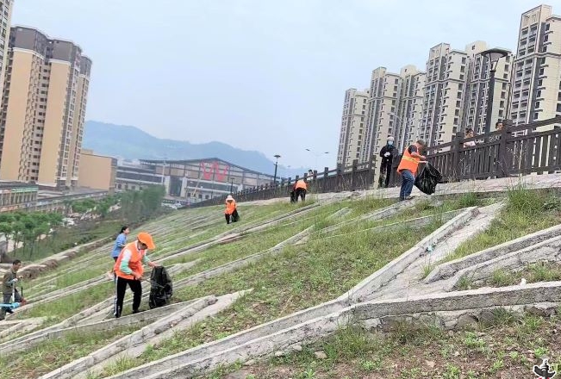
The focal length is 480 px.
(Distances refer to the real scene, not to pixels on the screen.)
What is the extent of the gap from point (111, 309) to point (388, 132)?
73.2 m

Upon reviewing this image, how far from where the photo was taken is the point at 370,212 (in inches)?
426

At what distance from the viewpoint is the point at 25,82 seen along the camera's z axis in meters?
82.1

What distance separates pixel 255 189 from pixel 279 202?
72.3ft

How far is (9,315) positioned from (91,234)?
41.1m

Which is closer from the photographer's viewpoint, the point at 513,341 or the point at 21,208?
the point at 513,341

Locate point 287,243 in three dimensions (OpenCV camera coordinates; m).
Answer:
(0.15, 1.14, 10.10)

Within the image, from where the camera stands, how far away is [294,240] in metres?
10.2

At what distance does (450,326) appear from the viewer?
4.37 meters

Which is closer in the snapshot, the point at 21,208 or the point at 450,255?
the point at 450,255

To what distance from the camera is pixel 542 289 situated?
4.20 metres

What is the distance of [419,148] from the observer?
10346 millimetres

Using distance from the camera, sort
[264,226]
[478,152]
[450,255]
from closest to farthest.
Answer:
[450,255], [478,152], [264,226]

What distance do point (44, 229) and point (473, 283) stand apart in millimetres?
46314

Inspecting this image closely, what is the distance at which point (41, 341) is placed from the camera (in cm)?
787

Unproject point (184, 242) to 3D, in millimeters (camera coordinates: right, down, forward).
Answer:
(-3799, 2120, 19229)

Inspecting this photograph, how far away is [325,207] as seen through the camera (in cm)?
1560

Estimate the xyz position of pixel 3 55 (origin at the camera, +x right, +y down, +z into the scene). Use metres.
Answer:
(-36.55, -17.63, 65.56)

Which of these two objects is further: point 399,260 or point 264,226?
point 264,226

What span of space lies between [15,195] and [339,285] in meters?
76.2

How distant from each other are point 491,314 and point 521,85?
61.2 metres

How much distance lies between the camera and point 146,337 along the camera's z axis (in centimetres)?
645

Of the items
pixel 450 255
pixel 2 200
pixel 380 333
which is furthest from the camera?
pixel 2 200
